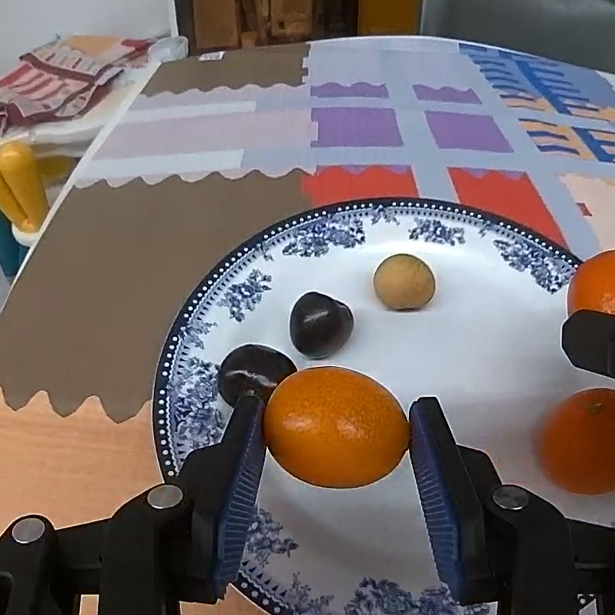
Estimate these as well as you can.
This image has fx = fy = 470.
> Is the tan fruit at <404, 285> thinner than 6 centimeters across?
yes
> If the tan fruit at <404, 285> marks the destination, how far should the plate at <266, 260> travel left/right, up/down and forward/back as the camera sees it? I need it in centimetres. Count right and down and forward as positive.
[+6.3, +1.2, -2.2]
